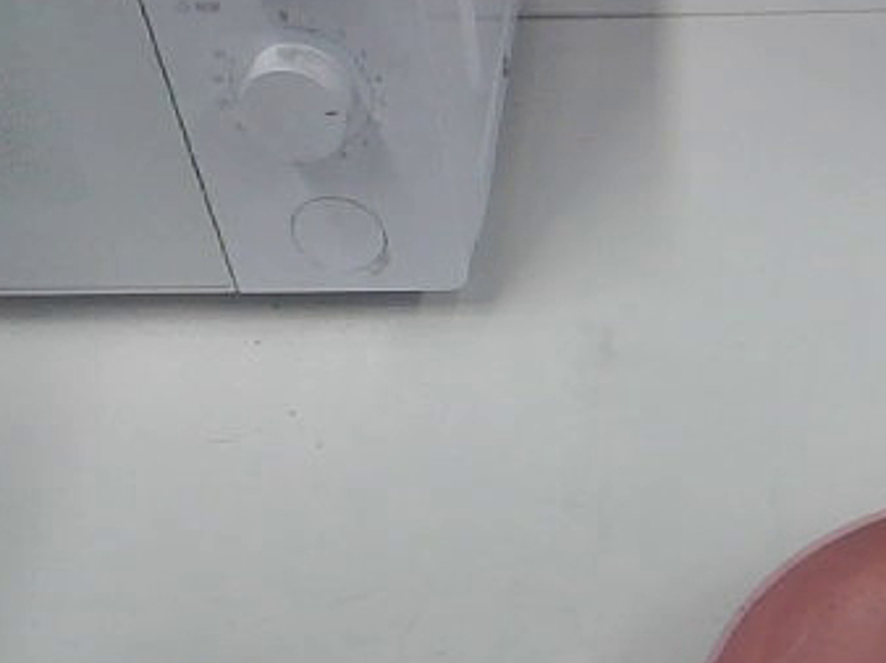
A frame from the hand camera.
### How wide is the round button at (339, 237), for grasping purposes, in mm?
Something like 34 mm.

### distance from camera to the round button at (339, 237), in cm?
The depth is 50.1 cm.

